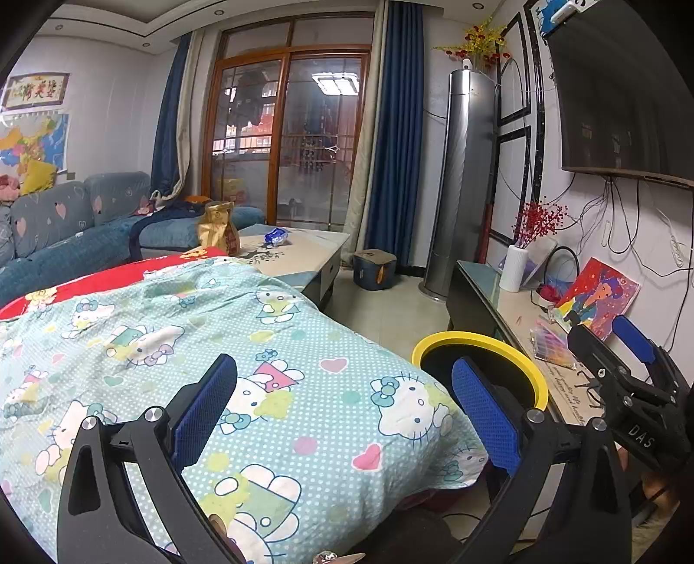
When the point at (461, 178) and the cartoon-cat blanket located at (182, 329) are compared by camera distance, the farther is the point at (461, 178).
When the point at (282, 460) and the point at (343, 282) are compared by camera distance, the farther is the point at (343, 282).
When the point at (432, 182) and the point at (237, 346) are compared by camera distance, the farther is the point at (432, 182).
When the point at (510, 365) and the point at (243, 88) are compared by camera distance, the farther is the point at (243, 88).
